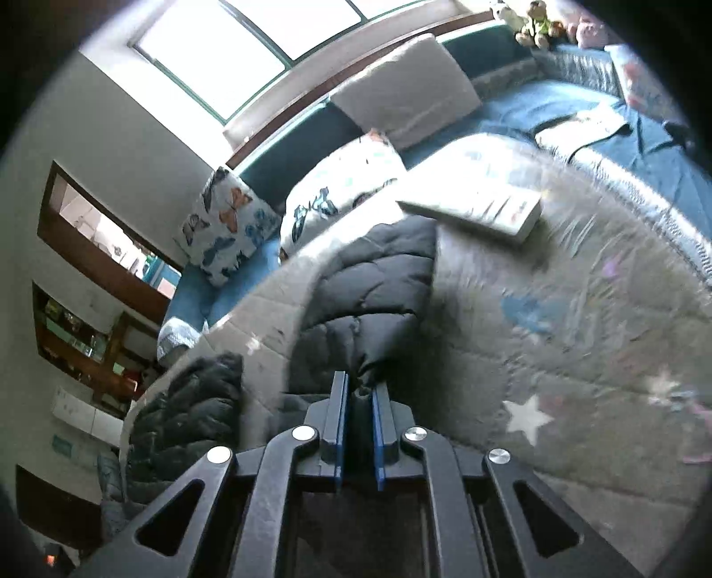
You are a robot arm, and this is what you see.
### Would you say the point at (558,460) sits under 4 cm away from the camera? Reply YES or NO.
NO

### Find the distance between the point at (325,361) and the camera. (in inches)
5.2 in

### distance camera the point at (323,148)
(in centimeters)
108.2 cm

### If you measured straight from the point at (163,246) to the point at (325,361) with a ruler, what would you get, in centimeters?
174.2 cm

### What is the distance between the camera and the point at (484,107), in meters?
0.811 m

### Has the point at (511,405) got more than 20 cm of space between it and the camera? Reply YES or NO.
NO

